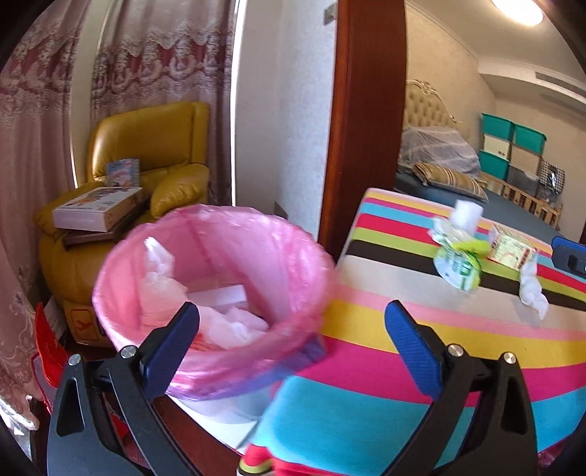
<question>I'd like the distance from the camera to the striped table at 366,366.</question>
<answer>14.9 centimeters.</answer>
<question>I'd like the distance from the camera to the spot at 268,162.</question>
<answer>141.4 centimeters.</answer>
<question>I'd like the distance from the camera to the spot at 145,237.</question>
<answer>24.0 centimeters.</answer>
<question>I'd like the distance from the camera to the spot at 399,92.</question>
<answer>59.2 centimeters.</answer>
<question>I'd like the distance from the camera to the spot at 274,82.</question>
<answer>116.2 centimeters.</answer>
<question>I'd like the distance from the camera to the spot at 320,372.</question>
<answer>14.6 centimeters.</answer>
